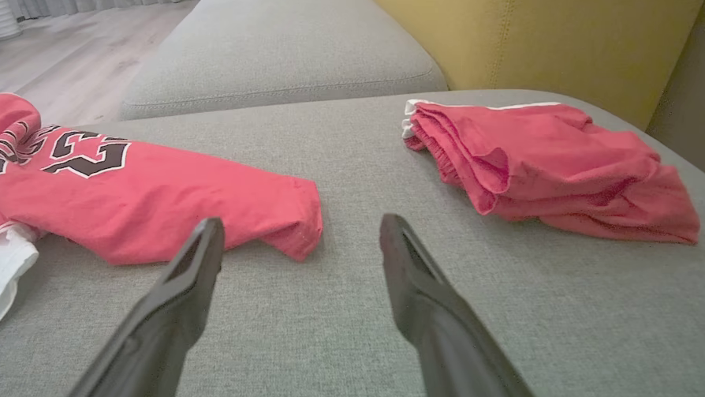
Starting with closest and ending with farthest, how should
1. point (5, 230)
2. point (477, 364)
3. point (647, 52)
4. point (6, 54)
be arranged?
point (477, 364)
point (5, 230)
point (647, 52)
point (6, 54)

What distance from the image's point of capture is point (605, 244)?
260mm

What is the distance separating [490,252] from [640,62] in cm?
54.2

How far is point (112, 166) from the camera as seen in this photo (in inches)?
10.91

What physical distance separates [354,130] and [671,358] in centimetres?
26.9

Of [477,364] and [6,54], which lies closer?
[477,364]

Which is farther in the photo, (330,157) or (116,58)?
(116,58)

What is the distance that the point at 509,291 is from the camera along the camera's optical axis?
22.8 centimetres

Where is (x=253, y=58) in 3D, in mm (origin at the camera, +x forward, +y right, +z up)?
(631, -165, 234)

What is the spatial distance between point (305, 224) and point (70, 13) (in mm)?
4191

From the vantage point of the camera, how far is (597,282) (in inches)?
9.33

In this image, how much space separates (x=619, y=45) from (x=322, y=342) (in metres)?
0.62

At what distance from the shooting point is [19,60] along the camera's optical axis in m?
2.02

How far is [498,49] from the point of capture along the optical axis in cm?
59.4

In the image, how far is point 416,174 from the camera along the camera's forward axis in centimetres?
31.0

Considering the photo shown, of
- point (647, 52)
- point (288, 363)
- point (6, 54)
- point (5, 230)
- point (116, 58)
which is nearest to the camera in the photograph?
point (288, 363)

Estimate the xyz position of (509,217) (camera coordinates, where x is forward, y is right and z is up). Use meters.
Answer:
(0.254, 0.095, -0.012)

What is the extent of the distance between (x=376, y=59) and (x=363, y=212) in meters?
0.44

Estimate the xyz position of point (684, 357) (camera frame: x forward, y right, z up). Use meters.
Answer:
(0.204, 0.160, -0.077)

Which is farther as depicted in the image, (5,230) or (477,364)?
(5,230)

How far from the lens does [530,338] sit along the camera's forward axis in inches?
8.15

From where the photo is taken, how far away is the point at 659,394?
0.620 ft

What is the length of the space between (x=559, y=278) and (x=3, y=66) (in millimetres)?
2828
